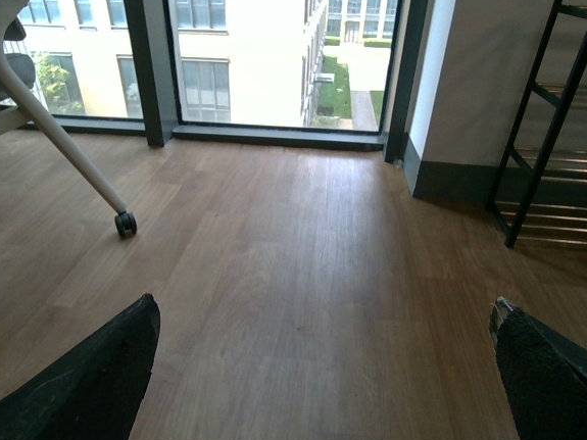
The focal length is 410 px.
Operator: How far does the point at (315, 288) sit from the point at (448, 370) (cm)?
Robot: 28.0 cm
Operator: Of the point at (209, 315) and the point at (136, 143), which is a longer way from the camera?
Robot: The point at (136, 143)
Operator: between the point at (116, 145) and the point at (315, 288) which is further from camera
Robot: The point at (116, 145)
